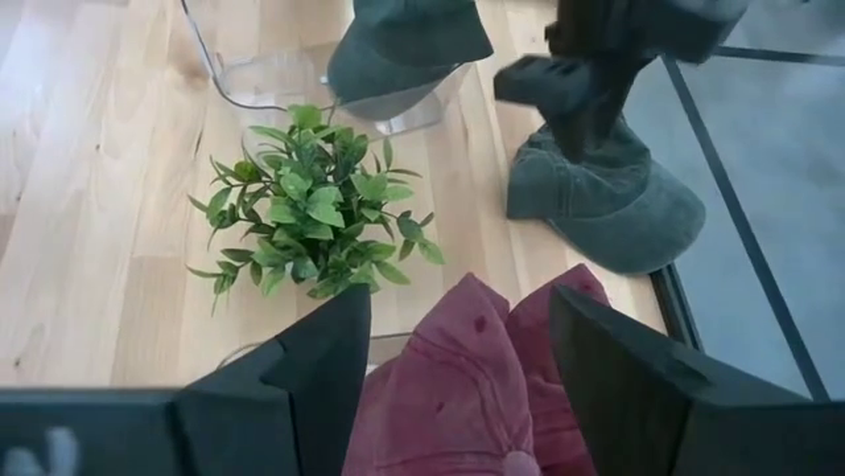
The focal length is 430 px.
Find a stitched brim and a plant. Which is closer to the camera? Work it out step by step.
Stitched brim: pixel (631, 239), depth ≈ 45.9 cm
Plant: pixel (300, 191), depth ≈ 27.0 cm
Compare the depths: 27.0 < 45.9
Closer: plant
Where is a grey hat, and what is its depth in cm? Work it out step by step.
Location: (611, 200)
Opposite edges: (522, 146), (697, 236)
Apparent size = √((697 - 522)² + (236 - 146)²) = 197 px
Physical size ≈ 21.1 cm
Distance = focal length × physical size / apparent size = 430 × 21.1 / 197 = 46.1 cm
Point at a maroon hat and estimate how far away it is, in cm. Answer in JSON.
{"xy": [456, 397], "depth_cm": 24.5}
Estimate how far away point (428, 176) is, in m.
0.477
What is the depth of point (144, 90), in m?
0.449
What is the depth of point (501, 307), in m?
0.272
